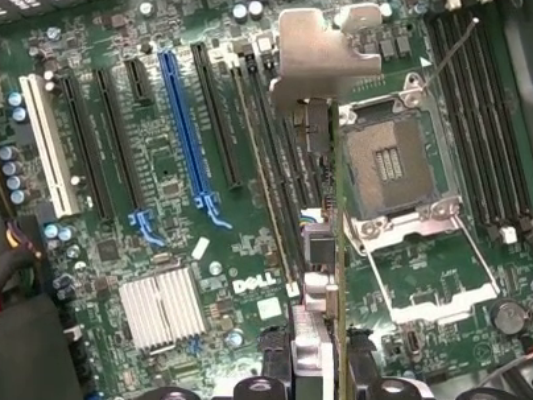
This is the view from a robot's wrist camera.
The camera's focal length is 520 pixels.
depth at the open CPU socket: 32.3 centimetres
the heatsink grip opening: 4.3 centimetres
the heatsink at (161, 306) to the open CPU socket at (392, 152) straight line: 17.0 centimetres
